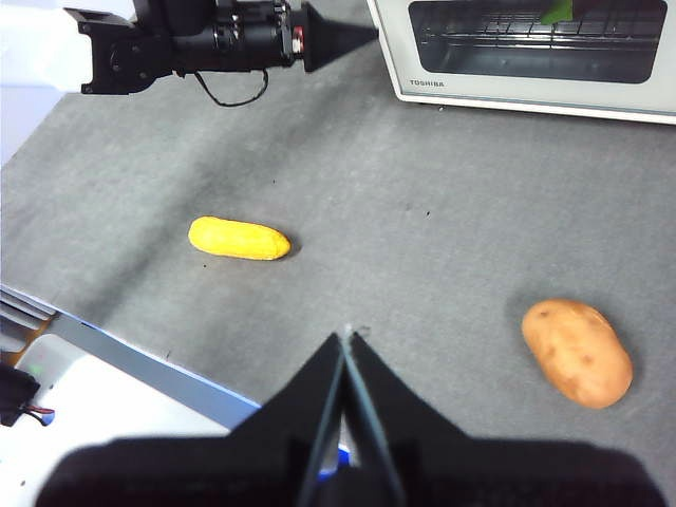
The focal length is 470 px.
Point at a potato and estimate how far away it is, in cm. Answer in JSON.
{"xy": [577, 351], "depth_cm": 35.6}
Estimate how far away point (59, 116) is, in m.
0.870
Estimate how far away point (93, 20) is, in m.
0.373
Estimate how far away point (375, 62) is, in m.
0.674
